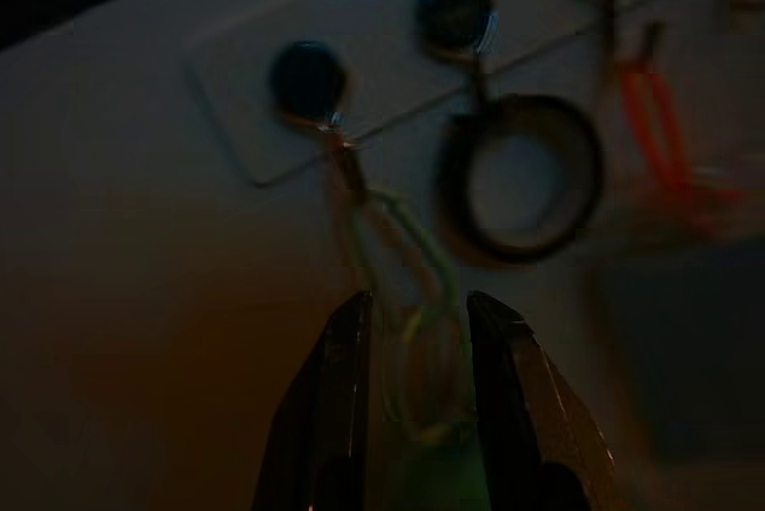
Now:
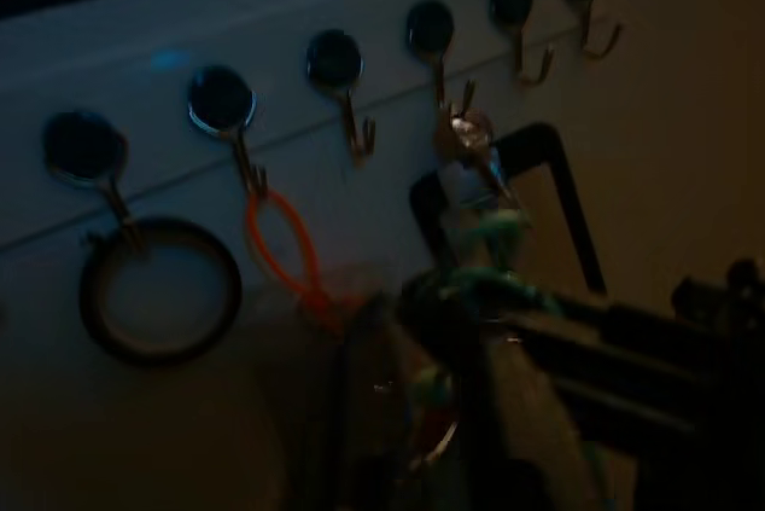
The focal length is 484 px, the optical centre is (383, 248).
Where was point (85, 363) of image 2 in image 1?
[441, 257]
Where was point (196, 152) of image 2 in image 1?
[561, 15]
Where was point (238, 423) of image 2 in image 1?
[582, 333]
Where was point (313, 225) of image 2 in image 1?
[682, 102]
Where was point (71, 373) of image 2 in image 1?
[429, 268]
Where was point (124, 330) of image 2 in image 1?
[482, 223]
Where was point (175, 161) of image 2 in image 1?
[540, 27]
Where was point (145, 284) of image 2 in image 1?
[504, 172]
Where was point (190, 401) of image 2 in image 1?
[536, 305]
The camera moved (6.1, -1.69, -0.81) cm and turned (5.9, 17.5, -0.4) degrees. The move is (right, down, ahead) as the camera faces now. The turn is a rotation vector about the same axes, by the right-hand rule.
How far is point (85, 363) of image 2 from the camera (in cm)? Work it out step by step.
Match in image 1: (441, 257)
Lens distortion: small
Corrected for the turn = (441, 257) rotated by (-5.9, -17.5, 0.4) degrees = (291, 308)
Disparity in x = 291 − 85 = 206 px
Pixels from centre = 291 − 383 = -92 px
Depth = (focal length × move right − pixels from centre × move ahead) ÷ disparity = (484 × 6.1 − (-92) × (-0.81)) ÷ 206 = (2952.4 − 74.52) ÷ 206 = 2877.88 ÷ 206 = 14.0 cm
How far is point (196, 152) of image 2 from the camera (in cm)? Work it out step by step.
Match in image 1: (561, 15)
Lens distortion: small
Corrected for the turn = (561, 15) rotated by (-5.9, -17.5, 0.4) degrees = (403, 86)
Disparity in x = 403 − 196 = 207 px
Pixels from centre = 403 − 383 = 20 px
Depth = (focal length × move right − pixels from centre × move ahead) ÷ disparity = (484 × 6.1 − 20 × (-0.81)) ÷ 207 = (2952.4 − (-16.2)) ÷ 207 = 2968.6 ÷ 207 = 14.3 cm
